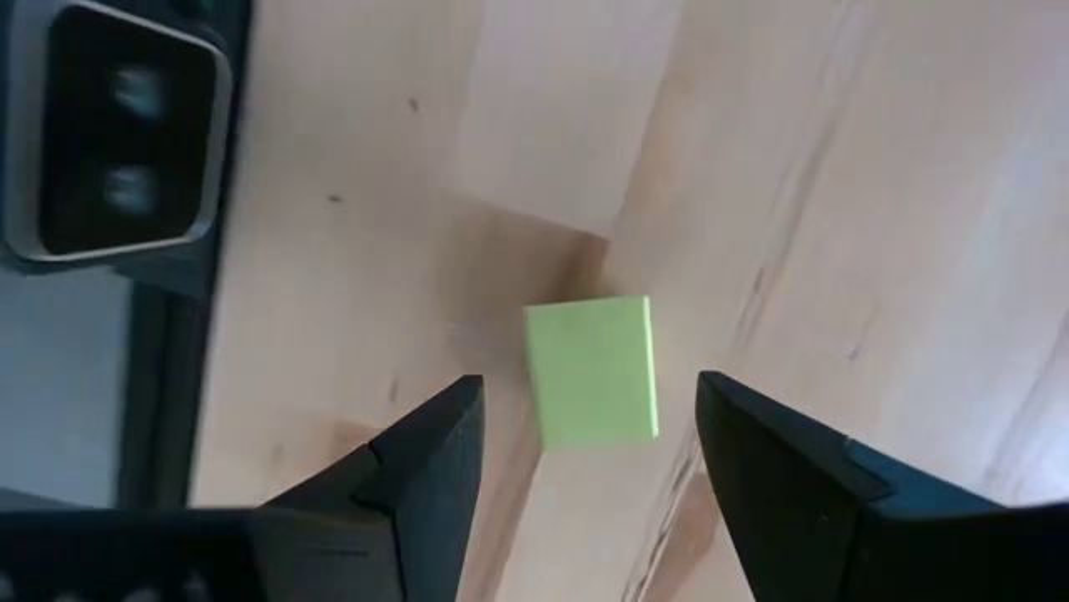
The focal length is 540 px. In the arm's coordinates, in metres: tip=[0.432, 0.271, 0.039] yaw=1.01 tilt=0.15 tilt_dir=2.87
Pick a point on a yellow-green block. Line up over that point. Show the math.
Yellow-green block: pixel (588, 335)
Going straight down, the gripper lands at: (593, 362)
Offset right in the picture ~ -0.001 m
Offset up in the picture ~ 0.007 m
Picture right, in the arm's axes = (cos(yaw), sin(yaw)) = (cos(1.01), sin(1.01)) = (0.532, 0.847)
Picture up, in the arm's axes = (-sin(yaw), cos(yaw)) = (-0.847, 0.532)
Move = offset right * picture right + offset up * picture up = -0.001 * (0.532, 0.847) + 0.007 * (-0.847, 0.532) = (-0.006, 0.003) m
New position = tip + move = (0.432, 0.271) + (-0.006, 0.003) = (0.426, 0.274) m
Length of the move = sqrt((-0.006)**2 + 0.003**2) = 0.007 m
Lined up already (within 0.02 m)? 0.007 < 0.02, so yes
